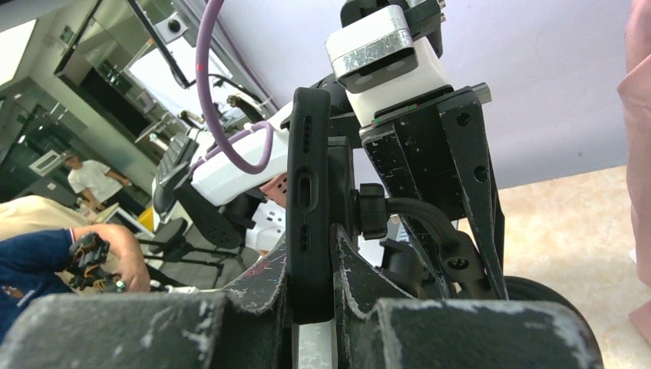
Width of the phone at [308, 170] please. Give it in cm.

1.3 cm

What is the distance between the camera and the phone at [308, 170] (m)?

0.107 m

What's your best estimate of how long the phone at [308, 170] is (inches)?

3.0 in

